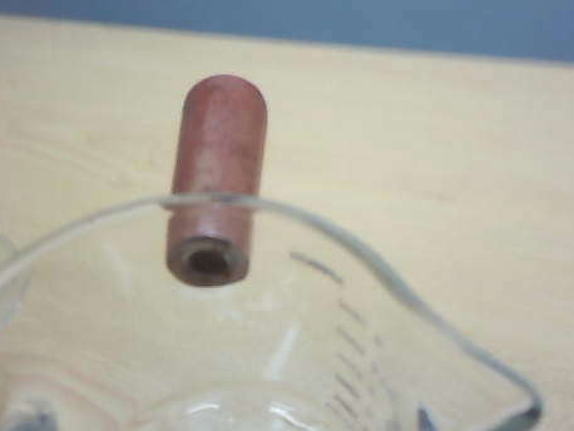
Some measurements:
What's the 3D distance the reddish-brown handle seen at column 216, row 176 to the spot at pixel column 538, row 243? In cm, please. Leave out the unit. 20.9
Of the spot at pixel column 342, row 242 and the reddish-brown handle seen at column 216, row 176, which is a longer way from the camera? spot at pixel column 342, row 242
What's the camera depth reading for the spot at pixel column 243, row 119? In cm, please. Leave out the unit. 11.4
